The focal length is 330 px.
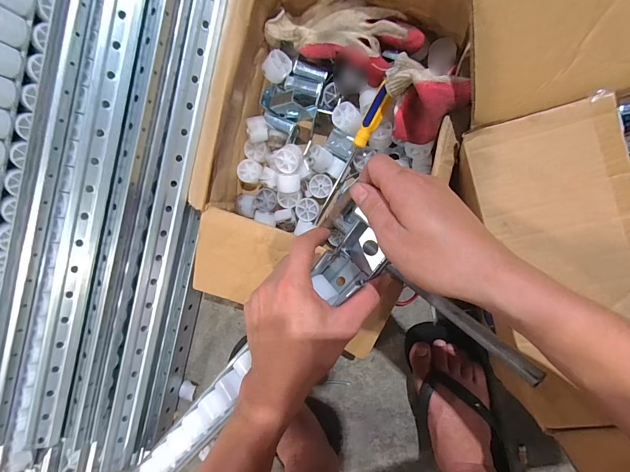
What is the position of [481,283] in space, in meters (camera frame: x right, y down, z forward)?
(0.100, 0.029, 0.196)

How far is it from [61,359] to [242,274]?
0.27 m

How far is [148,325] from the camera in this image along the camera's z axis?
47.4 cm

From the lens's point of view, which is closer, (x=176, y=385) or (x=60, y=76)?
(x=60, y=76)

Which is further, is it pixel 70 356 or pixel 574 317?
pixel 70 356

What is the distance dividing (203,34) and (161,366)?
1.611 ft

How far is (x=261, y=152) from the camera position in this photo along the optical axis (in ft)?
1.60

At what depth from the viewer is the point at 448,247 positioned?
0.666 feet

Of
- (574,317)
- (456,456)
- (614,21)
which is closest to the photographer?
(574,317)

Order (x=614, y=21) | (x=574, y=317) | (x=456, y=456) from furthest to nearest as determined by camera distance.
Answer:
1. (x=456, y=456)
2. (x=614, y=21)
3. (x=574, y=317)

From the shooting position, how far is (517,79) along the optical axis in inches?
12.45

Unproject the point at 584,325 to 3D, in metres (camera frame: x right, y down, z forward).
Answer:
(0.148, 0.049, 0.179)

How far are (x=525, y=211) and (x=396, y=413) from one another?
0.35 meters

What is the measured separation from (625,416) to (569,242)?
0.18 metres

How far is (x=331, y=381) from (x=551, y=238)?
0.36 m

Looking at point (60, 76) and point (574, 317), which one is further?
point (60, 76)

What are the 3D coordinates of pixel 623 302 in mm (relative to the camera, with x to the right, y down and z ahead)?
(294, 63, 311)

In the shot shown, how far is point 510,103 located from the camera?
1.075ft

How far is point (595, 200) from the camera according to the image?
1.044 ft

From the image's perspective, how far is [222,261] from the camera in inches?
17.21

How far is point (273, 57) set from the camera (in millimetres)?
439

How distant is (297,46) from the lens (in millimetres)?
443

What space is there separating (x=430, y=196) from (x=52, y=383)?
21.28 inches
